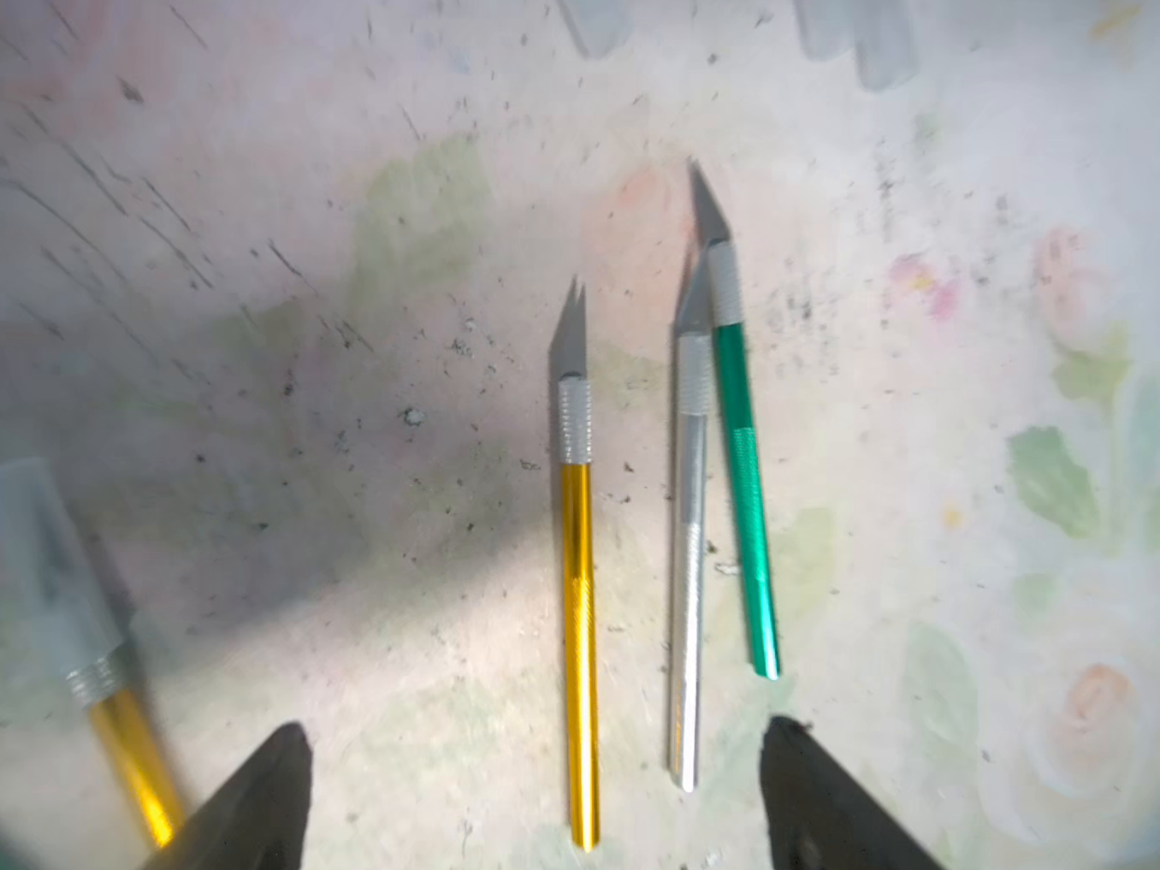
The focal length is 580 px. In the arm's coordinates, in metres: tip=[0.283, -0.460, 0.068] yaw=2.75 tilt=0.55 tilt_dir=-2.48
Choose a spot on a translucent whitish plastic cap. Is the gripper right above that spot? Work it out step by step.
Translucent whitish plastic cap: at (36, 536)
Where the gripper would land: (480, 620)
Gap right in the picture ≈ -0.089 m
Gap up in the picture ≈ 0.025 m
Picture right, in the arm's axes = (cos(yaw), sin(yaw)) = (cos(2.75), sin(2.75)) = (-0.924, 0.382)
Picture up, in the arm's axes = (-sin(yaw), cos(yaw)) = (-0.382, -0.924)
Move = gap right × picture right + gap up × picture up = -0.089 × (-0.924, 0.382) + 0.025 × (-0.382, -0.924) = (0.073, -0.057) m
New position = tip + move = (0.283, -0.460) + (0.073, -0.057) = (0.356, -0.517) m
Length of the move = √(0.073² + (-0.057)²) = 0.093 m
Lined up (within 0.02 m)? 0.093 ≥ 0.02, so no
